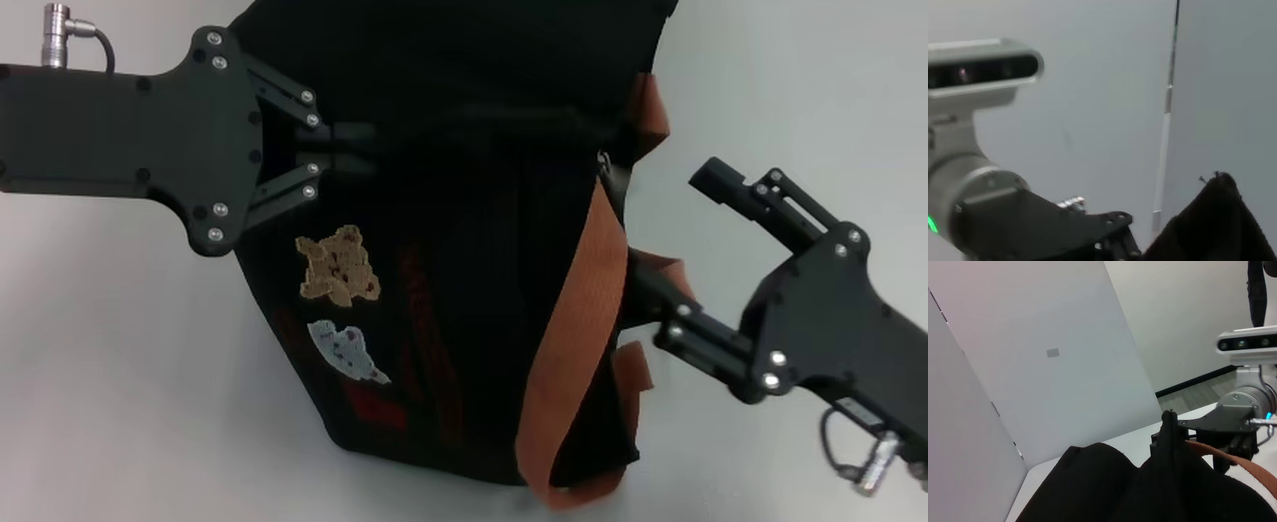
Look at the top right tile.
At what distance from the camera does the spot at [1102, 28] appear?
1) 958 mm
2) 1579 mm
1
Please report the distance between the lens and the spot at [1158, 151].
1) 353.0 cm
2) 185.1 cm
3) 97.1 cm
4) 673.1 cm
3
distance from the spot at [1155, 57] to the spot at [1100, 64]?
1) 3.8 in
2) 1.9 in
1
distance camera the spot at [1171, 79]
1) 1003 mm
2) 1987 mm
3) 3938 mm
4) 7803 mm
1
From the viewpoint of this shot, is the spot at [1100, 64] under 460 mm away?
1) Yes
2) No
2
